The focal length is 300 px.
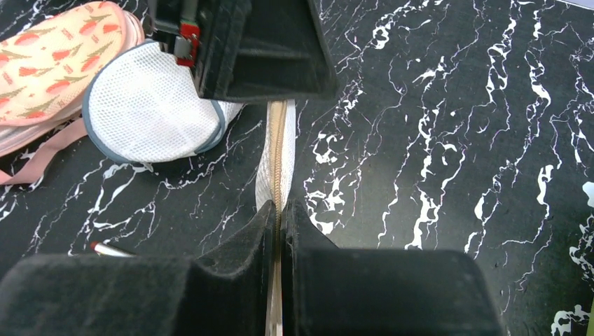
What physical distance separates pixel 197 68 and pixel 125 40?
332mm

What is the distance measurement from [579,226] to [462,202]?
121 millimetres

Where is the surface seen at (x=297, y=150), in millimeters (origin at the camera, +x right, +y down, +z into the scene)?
(0, -24, 364)

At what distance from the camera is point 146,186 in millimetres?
353

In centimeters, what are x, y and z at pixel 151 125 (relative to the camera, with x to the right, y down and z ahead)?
(-16.4, -5.1, 33.9)

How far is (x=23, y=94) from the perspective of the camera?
372 mm

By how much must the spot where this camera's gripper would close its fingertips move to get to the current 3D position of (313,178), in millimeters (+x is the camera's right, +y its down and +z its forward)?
(27, -9, 201)

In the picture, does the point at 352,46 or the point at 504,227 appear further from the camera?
the point at 352,46

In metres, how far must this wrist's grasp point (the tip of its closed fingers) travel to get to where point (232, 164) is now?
0.223

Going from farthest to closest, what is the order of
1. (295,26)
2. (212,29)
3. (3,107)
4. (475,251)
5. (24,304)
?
1. (3,107)
2. (475,251)
3. (295,26)
4. (212,29)
5. (24,304)

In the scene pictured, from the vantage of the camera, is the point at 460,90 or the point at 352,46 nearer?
the point at 460,90

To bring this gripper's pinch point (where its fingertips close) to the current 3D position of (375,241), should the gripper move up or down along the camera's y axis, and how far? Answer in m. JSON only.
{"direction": "down", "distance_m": 0.058}

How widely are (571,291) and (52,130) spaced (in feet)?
2.014

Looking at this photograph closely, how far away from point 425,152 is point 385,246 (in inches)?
4.84

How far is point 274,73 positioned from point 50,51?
0.421m

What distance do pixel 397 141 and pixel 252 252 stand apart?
1.043 ft

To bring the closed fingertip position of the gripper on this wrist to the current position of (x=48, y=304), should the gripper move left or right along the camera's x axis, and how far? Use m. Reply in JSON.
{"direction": "left", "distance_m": 0.017}

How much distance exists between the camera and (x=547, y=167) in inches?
13.62

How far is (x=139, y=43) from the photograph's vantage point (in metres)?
0.397

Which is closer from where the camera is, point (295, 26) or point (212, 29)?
point (212, 29)

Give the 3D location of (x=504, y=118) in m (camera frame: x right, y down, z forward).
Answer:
(0.256, -0.065, 0.371)

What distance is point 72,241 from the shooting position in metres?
0.331

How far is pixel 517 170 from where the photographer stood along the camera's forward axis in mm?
346

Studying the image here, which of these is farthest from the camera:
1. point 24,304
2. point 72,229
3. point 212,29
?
point 72,229

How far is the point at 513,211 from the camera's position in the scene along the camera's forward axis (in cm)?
32.8

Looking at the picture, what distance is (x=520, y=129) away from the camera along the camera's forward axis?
0.365m

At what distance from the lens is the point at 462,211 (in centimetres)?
33.1
